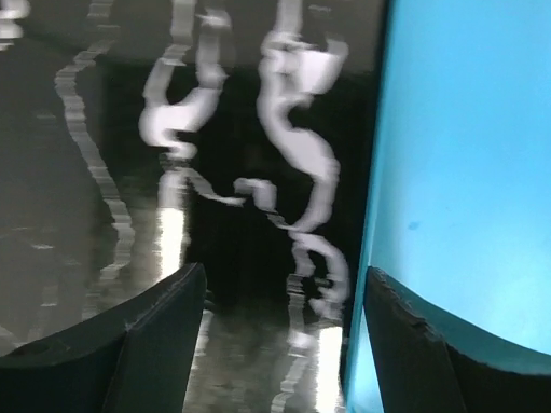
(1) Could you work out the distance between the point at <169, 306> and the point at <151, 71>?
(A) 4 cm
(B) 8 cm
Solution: B
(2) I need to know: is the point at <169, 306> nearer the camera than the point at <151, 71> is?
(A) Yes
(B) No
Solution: A
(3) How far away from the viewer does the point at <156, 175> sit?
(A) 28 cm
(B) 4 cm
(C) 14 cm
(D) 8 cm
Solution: C
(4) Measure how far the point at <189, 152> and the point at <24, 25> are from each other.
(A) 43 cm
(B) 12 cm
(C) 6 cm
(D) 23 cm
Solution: C
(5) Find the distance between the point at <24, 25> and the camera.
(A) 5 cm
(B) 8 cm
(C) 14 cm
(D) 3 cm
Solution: C
